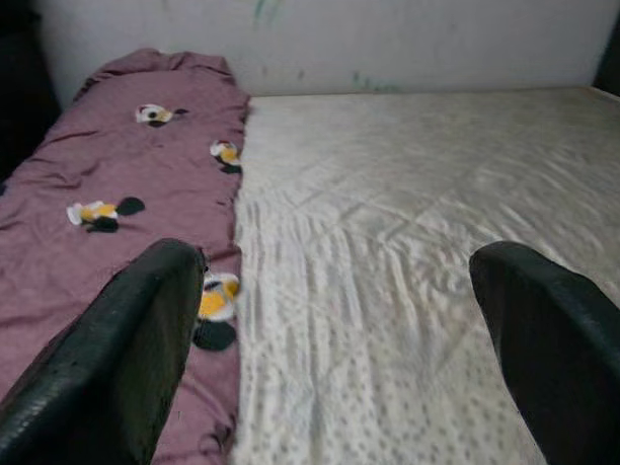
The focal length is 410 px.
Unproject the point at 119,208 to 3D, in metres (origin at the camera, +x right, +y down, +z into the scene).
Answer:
(-0.350, -0.044, 0.754)

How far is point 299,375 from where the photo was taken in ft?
1.596

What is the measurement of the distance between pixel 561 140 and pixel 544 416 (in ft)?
3.968

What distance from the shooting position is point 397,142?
3.477 feet

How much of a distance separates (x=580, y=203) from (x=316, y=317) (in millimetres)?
605

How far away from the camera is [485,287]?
98mm

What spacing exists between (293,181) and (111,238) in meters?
0.375

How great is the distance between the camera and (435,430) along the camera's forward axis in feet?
1.412

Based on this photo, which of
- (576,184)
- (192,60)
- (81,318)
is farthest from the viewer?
(192,60)

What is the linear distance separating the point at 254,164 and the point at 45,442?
923 millimetres

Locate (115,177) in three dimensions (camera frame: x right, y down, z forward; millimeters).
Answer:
(-399, -112, 847)

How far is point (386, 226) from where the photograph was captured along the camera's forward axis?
29.30 inches

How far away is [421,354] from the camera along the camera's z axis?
1.674 ft

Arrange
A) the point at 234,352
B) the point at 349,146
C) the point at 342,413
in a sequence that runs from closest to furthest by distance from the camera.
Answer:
the point at 342,413, the point at 234,352, the point at 349,146

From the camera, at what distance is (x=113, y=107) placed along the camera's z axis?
109.7 centimetres

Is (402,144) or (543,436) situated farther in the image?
(402,144)

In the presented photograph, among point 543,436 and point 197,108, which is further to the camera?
point 197,108

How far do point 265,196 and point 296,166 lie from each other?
5.89 inches

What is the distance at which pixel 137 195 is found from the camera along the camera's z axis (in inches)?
31.25

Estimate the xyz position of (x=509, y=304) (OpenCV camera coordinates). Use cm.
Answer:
(4.2, 1.5, 8.7)

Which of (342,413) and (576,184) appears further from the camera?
(576,184)

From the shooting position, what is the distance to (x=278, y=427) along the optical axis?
43.5cm

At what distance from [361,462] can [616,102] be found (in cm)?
146.6
